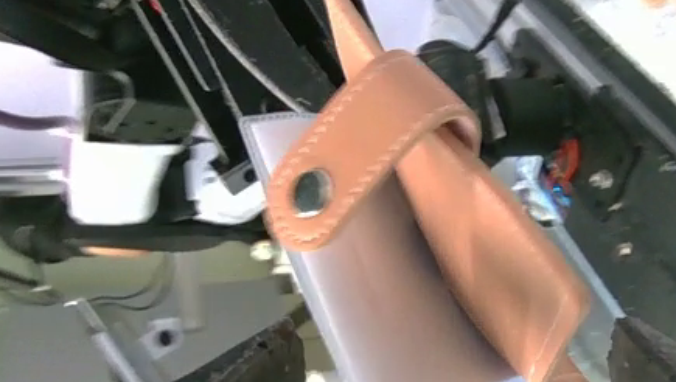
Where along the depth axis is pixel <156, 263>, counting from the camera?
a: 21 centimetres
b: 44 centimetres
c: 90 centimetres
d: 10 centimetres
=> c: 90 centimetres
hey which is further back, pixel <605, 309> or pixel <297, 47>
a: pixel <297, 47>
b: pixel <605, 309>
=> b: pixel <605, 309>
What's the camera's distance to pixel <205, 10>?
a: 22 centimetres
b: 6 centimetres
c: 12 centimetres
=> a: 22 centimetres
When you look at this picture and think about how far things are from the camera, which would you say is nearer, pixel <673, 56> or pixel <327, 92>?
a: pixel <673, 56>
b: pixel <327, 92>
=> b: pixel <327, 92>
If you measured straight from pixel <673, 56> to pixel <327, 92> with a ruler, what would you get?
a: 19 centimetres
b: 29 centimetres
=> b: 29 centimetres
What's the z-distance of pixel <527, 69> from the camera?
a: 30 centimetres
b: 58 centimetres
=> b: 58 centimetres
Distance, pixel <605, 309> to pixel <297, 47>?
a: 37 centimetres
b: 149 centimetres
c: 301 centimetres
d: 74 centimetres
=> a: 37 centimetres
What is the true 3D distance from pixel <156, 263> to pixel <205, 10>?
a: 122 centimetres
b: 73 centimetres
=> b: 73 centimetres
